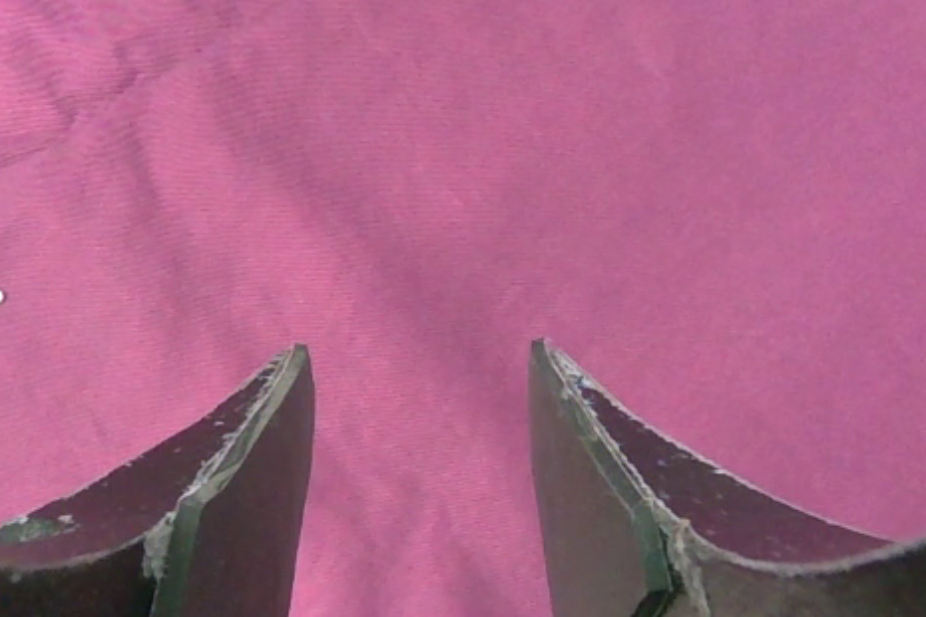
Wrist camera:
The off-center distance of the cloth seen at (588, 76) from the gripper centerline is 58 millimeters right.
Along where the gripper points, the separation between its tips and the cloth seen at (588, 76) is 163 millimeters.
